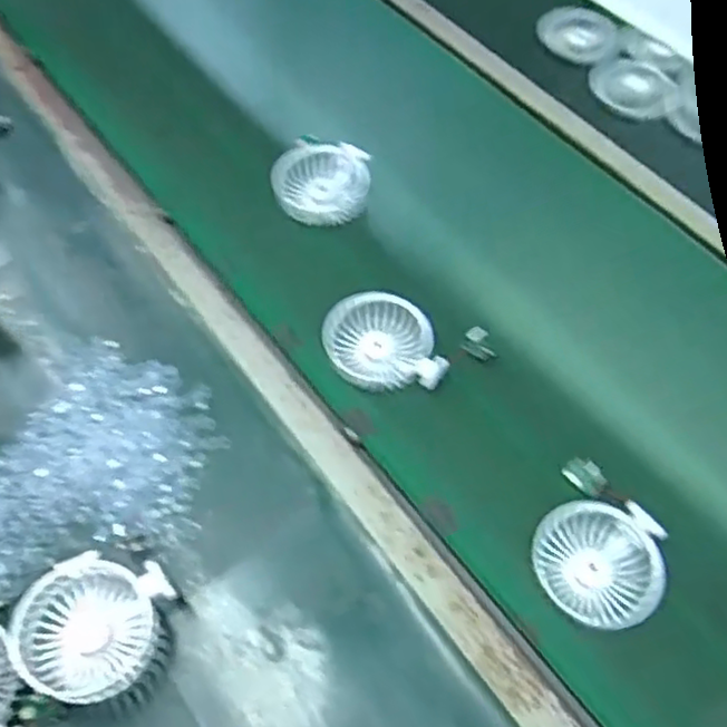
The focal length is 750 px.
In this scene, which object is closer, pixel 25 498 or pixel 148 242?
pixel 25 498

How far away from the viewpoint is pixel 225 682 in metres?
0.549

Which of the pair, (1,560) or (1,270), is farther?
(1,270)

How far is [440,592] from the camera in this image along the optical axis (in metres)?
0.579

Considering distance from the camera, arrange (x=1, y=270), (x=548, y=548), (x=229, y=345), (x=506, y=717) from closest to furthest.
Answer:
(x=506, y=717)
(x=548, y=548)
(x=229, y=345)
(x=1, y=270)

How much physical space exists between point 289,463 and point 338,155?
1.166 ft

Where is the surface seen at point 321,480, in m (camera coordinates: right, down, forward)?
(-0.034, 0.095, 0.617)

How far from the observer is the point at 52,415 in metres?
0.641

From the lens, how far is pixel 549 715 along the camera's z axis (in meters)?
0.532

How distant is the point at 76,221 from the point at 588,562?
1.930 feet

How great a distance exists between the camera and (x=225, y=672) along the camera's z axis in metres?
0.552

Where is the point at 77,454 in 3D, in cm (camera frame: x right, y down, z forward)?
(-23.6, 7.5, 62.2)

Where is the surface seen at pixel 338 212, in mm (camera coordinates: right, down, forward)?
(-26, -154, 769)

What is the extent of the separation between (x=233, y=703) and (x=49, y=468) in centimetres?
24.1

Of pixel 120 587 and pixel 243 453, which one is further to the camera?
pixel 243 453

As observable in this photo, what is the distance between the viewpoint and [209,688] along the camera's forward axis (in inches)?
21.55

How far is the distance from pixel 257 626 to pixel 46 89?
0.716 meters

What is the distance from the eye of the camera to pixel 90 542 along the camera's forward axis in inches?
23.40

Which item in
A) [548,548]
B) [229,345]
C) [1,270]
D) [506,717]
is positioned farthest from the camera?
[1,270]

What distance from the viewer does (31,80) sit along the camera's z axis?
92.5cm

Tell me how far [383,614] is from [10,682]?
26.7 centimetres

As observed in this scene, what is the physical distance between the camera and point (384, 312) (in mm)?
705

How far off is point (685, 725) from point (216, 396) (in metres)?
0.444
